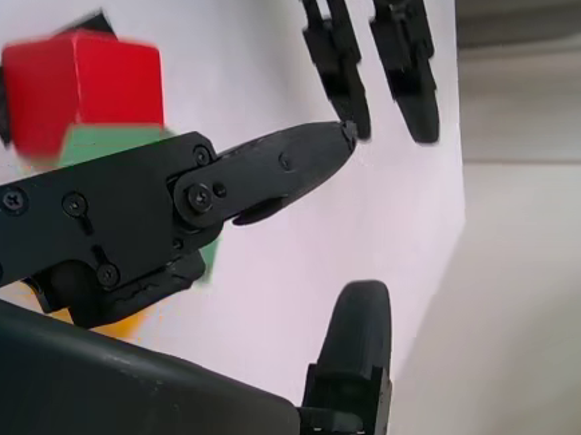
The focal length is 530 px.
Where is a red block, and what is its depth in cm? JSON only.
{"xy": [74, 78], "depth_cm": 20.3}
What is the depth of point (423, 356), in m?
0.945
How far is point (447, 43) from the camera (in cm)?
72.3
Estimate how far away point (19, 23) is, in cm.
23.2
